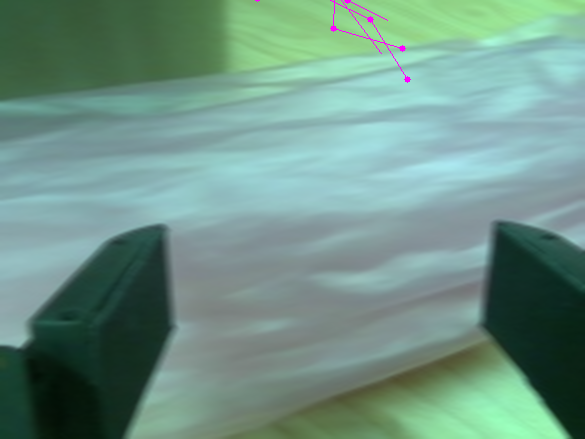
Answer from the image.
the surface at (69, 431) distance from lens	6.3 cm
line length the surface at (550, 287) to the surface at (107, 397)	6.9 cm
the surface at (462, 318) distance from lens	12.4 cm
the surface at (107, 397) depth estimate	6.4 cm
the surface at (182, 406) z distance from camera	11.4 cm
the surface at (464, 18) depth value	23.6 cm
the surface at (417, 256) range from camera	12.5 cm
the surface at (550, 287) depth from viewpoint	7.7 cm
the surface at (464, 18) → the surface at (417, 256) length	16.4 cm
